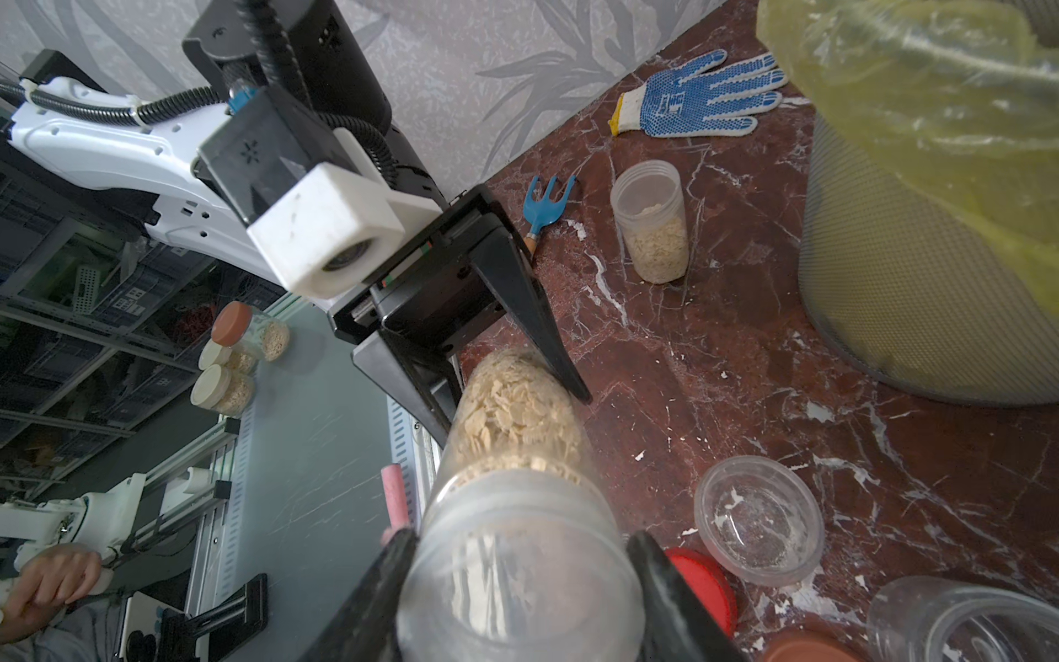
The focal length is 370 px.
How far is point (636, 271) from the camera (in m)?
0.45
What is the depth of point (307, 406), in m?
0.67
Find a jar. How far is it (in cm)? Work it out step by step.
Position in the image: (648, 191)
Edge pixels: (637, 164), (670, 280)
Apparent size = √((670 - 637)² + (280 - 164)²) = 121 px
Physical size ≈ 12.6 cm
Distance = focal length · physical size / apparent size = 370 · 12.6 / 121 = 38.5 cm
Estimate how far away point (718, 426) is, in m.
0.36
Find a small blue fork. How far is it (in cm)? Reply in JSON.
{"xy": [542, 212], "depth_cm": 55.6}
